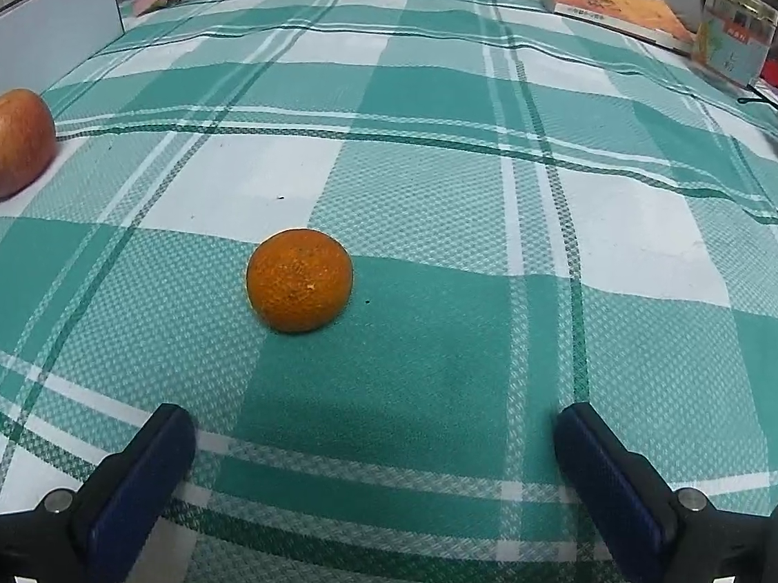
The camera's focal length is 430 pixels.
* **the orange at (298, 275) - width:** 3.1 cm
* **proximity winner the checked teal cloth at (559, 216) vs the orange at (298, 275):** The orange
